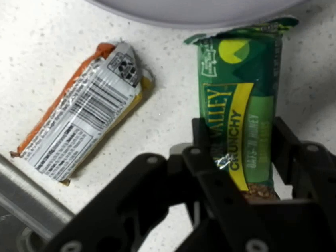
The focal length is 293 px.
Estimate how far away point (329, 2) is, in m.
0.178
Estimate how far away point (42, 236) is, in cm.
26.5
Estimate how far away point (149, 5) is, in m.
0.177
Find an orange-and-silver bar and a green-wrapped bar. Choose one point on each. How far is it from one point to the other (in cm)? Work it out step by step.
Orange-and-silver bar: pixel (81, 112), depth ≈ 18.8 cm
Green-wrapped bar: pixel (233, 68), depth ≈ 14.0 cm
Difference across the image ≈ 9.2 cm
Depth difference = 18.8 - 14.0 = 4.8 cm
Distance = sqrt(difference across the image^2 + depth difference^2) = sqrt(9.2^2 + 4.8^2) = 10.4 cm
